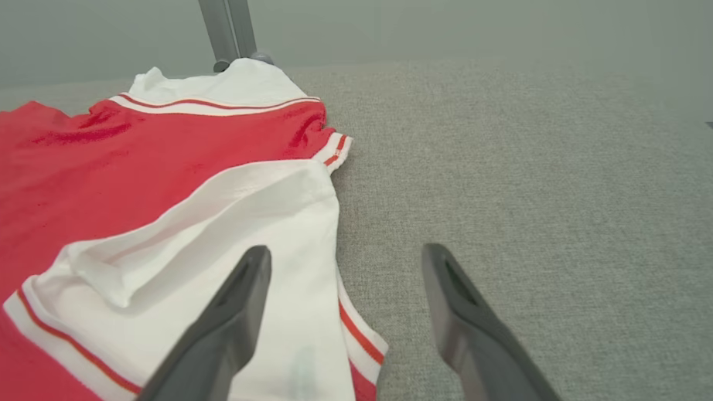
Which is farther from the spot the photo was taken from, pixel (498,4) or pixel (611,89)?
Pixel (498,4)

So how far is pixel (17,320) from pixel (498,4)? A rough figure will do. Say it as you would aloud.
Twenty-eight inches

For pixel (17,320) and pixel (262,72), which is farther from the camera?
Pixel (262,72)

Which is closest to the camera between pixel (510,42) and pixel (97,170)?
Pixel (97,170)

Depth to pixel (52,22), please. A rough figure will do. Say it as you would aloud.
Twenty-three inches

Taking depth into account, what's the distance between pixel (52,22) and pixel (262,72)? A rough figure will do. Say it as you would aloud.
Twenty inches

